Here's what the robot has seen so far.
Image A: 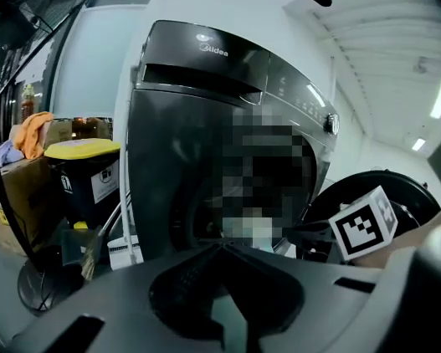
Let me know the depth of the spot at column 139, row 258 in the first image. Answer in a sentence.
The depth of the spot at column 139, row 258 in the first image is 48.3 centimeters.
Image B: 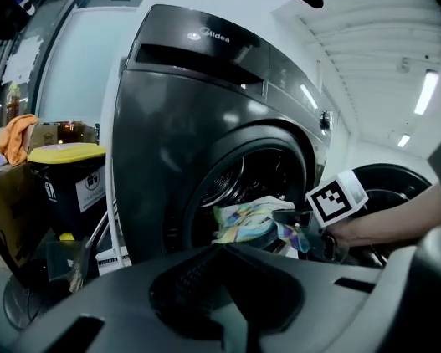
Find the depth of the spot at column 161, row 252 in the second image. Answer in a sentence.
The distance between the lens and the spot at column 161, row 252 in the second image is 19.9 centimeters.
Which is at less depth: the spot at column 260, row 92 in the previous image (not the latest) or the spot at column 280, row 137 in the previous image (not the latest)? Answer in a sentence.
Weighing the spot at column 260, row 92 in the previous image (not the latest) against the spot at column 280, row 137 in the previous image (not the latest) for camera distance, the nearer is the spot at column 260, row 92 in the previous image (not the latest).
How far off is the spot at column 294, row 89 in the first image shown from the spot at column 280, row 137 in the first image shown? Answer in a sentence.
The spot at column 294, row 89 in the first image shown lies at a distance from the spot at column 280, row 137 in the first image shown of about 10.9 centimeters.
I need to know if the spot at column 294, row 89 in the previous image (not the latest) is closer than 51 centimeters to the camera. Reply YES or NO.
YES
